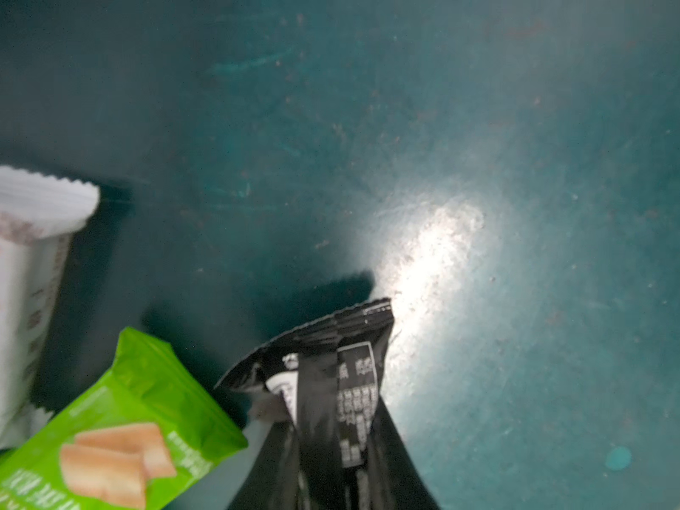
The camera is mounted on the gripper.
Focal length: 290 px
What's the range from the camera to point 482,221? roughly 3.6 inches
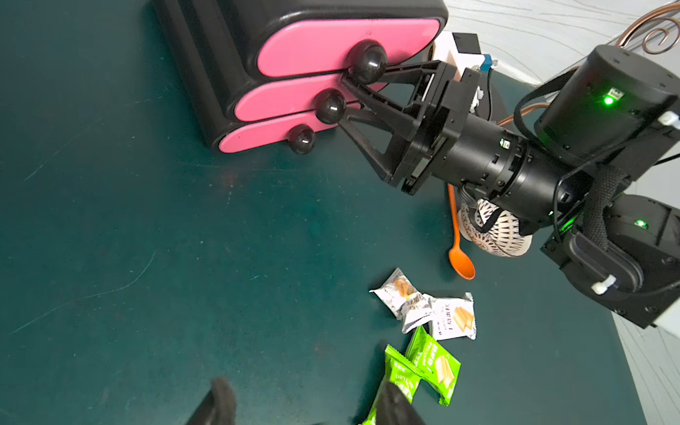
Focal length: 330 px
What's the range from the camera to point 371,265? roughly 15.4 inches
